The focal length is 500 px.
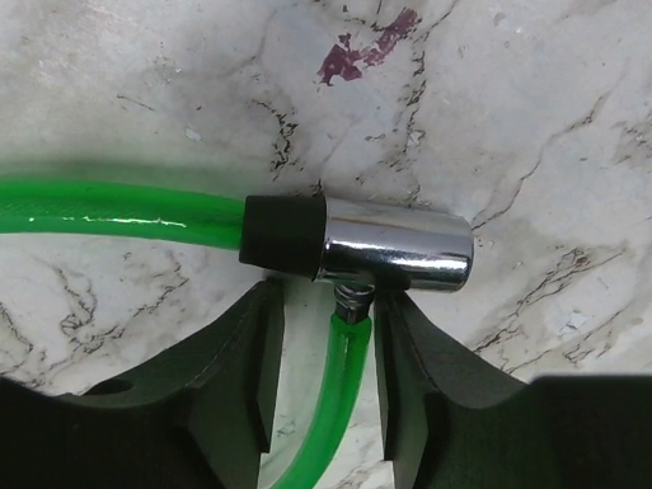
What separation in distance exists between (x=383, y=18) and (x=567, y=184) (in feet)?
0.23

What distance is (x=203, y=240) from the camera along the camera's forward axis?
0.405 ft

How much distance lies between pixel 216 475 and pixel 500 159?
0.10 m

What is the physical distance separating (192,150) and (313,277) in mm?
43

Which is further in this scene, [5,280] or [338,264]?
[5,280]

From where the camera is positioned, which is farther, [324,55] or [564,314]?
[564,314]

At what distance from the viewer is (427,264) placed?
12.4cm

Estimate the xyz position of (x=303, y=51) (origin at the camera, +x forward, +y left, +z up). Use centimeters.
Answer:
(11.1, 0.5, 4.3)

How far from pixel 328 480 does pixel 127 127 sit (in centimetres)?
17.5

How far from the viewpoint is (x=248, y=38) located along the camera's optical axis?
0.11 metres

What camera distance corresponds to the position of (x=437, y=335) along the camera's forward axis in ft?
0.32

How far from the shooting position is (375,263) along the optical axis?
0.400 ft

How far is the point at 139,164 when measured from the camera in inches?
4.94

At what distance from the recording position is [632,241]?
0.490ft

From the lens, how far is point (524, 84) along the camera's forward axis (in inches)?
4.62

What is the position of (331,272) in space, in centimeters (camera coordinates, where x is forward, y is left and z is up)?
(12.2, -0.1, -0.7)

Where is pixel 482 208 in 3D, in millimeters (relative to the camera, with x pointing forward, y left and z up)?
(139, -44, 10)

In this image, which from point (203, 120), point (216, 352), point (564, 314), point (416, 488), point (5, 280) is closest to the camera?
point (416, 488)

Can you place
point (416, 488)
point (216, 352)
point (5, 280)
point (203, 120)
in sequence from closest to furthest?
point (416, 488)
point (216, 352)
point (203, 120)
point (5, 280)

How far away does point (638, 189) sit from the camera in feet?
0.45

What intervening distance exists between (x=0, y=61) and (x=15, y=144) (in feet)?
0.07

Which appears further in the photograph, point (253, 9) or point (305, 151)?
point (305, 151)

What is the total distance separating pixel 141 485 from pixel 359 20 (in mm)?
95
